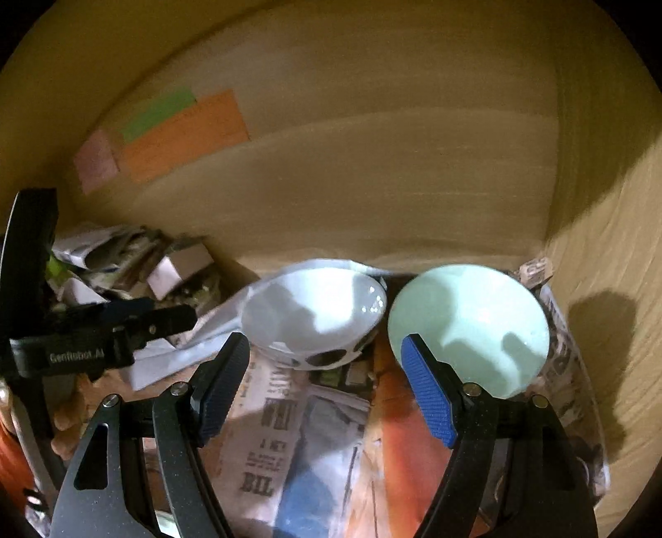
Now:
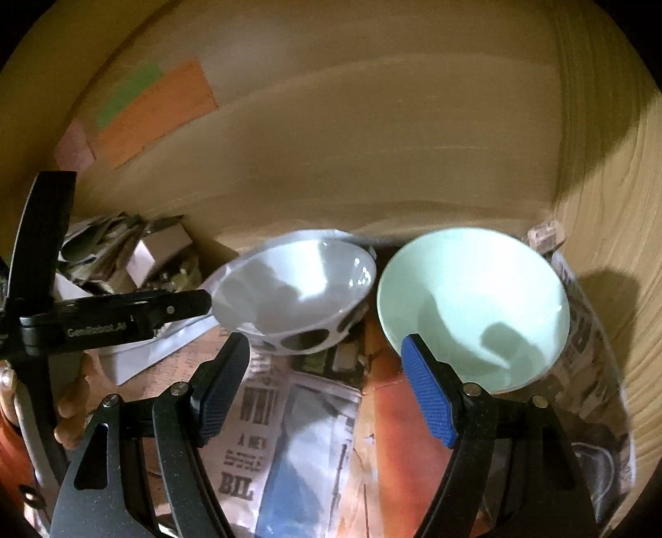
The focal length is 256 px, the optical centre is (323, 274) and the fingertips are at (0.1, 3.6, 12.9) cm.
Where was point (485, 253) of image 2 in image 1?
[482, 286]
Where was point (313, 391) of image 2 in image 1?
[328, 402]
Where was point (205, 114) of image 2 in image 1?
[236, 144]
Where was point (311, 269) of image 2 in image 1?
[327, 294]
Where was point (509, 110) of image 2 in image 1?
[510, 160]
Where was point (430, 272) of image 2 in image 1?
[434, 302]
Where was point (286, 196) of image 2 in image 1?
[307, 228]
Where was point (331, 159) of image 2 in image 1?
[351, 198]
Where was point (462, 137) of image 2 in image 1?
[467, 184]
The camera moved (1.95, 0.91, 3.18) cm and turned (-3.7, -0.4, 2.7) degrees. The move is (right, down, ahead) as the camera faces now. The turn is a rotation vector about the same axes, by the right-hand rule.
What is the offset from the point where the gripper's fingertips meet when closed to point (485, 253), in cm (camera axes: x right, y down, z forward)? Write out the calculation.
In image 1: (482, 286)
Lens distortion: too large to triangulate
Estimated depth ≈ 19.6 cm
Right of the camera ≈ 14.6 cm
Down from the camera ≈ -1.9 cm
From the fingertips = (right, down, depth) − fingertips = (14.6, -1.9, 19.6) − (0.1, 3.6, 12.9) = (14.5, -5.5, 6.7) cm
Would closing now pinch that exact spot? no
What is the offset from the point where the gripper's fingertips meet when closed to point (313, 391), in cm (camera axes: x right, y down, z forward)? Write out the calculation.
In image 1: (328, 402)
Lens distortion: too large to triangulate
Estimated depth ≈ 18.9 cm
Right of the camera ≈ -0.8 cm
Down from the camera ≈ 9.4 cm
From the fingertips = (right, down, depth) − fingertips = (-0.8, 9.4, 18.9) − (0.1, 3.6, 12.9) = (-0.9, 5.8, 6.0) cm
Would closing now pinch that exact spot? no
